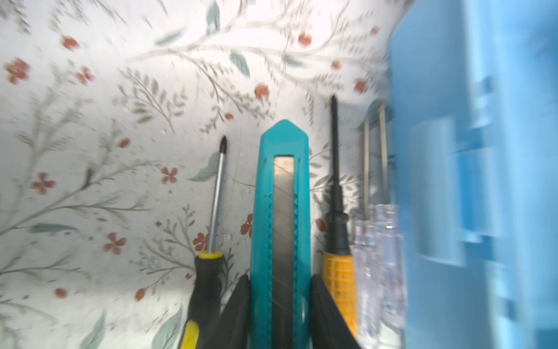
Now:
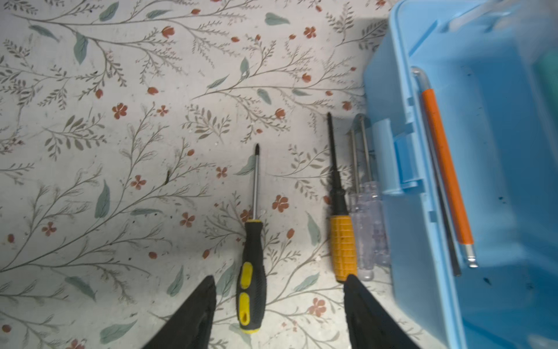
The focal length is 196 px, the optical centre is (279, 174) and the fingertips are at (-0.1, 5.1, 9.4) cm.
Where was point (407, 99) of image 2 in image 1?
[477, 84]
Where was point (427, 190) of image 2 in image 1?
[503, 260]
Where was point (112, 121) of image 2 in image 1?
[5, 87]
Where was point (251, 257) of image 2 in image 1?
[199, 313]
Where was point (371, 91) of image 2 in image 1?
[398, 66]
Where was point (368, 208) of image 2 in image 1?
[379, 242]
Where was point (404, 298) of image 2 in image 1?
out of view
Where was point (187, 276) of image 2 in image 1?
[110, 325]
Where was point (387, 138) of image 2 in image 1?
[442, 156]
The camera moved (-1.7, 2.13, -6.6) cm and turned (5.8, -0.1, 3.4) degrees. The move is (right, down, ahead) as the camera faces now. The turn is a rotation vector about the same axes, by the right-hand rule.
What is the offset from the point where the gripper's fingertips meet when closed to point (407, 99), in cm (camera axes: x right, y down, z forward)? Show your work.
Same point in image 1: (477, 84)
Lens distortion: small
Corrected for the turn = (477, 84) rotated by (-5.8, 0.1, -3.4) degrees = (464, 96)
Disparity in x = 464 - 407 = 57 px
Pixels from centre = 464 - 279 = 185 px
Depth = (focal length * move right - pixels from centre * move ahead) / disparity = (196 * (-1.7) - 185 * (-6.6)) / 57 = (-333.2 - (-1221)) / 57 = 887.8 / 57 = 15.6 cm
Right of the camera ≈ 10.2 cm
Down from the camera ≈ -5.6 cm
Offset = (right, down, depth) - fingertips = (10.2, -5.6, 15.6) - (-0.1, 5.1, 9.4) = (10.3, -10.7, 6.2) cm
Would the fingertips close on that exact spot? no
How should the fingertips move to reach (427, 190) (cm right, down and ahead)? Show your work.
Same point in image 1: (503, 260)
Lens distortion: small
Corrected for the turn = (503, 260) rotated by (-5.8, 0.1, -3.4) degrees = (520, 271)
Disparity in x = 520 - 427 = 93 px
Pixels from centre = 520 - 279 = 241 px
Depth = (focal length * move right - pixels from centre * move ahead) / disparity = (196 * (-1.7) - 241 * (-6.6)) / 93 = (-333.2 - (-1590.6)) / 93 = 1257.4 / 93 = 13.5 cm
Right of the camera = (x - centre x) * depth / focal length = (427 - 279) * 13.5 / 196 = 10.2 cm
Down from the camera = (y - centre y) * depth / focal length = (190 - 174) * 13.5 / 196 = 1.1 cm
Offset = (right, down, depth) - fingertips = (10.2, 1.1, 13.5) - (-0.1, 5.1, 9.4) = (10.3, -4.0, 4.1) cm
Would the fingertips close on that exact spot? no
